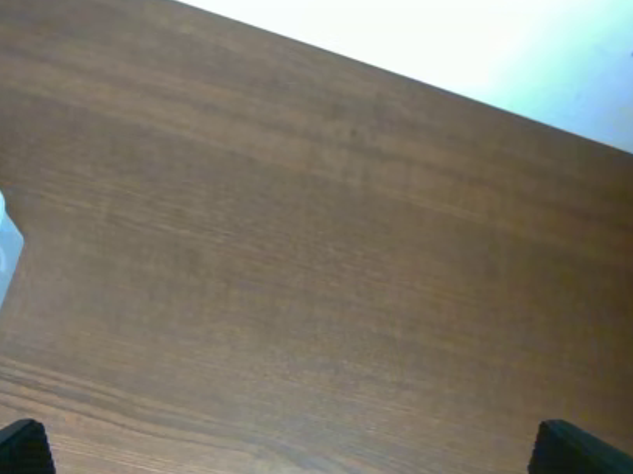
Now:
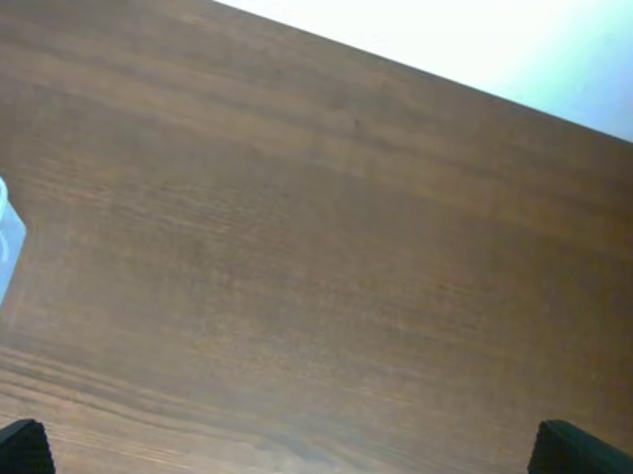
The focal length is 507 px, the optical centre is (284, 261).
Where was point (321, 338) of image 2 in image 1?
[317, 346]
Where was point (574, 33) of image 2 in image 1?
[566, 44]
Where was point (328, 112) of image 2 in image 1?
[324, 122]
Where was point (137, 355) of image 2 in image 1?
[134, 364]
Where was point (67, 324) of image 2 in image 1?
[64, 333]
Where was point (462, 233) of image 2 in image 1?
[458, 242]
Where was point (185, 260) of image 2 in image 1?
[182, 269]
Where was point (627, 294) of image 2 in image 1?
[622, 301]
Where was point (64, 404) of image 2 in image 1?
[60, 414]
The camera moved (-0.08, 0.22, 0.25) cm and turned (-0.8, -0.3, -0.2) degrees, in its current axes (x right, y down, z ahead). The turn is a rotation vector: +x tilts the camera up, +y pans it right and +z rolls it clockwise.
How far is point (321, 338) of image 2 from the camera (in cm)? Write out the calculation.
Match in image 1: (317, 346)
Lens distortion: small
With the camera's turn undone = (317, 346) rotated by (0.8, 0.3, 0.2) degrees = (319, 339)
Disparity in x = 319 - 321 = -2 px, too small to triangulate
Estimated depth ≈ 47.3 cm
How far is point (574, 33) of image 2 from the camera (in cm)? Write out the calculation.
Match in image 1: (566, 44)
Lens distortion: small
With the camera's turn undone = (566, 44) rotated by (0.8, 0.3, 0.2) degrees = (572, 36)
Disparity in y = 36 - 33 = 3 px, too small to triangulate
Estimated depth ≈ 47.5 cm
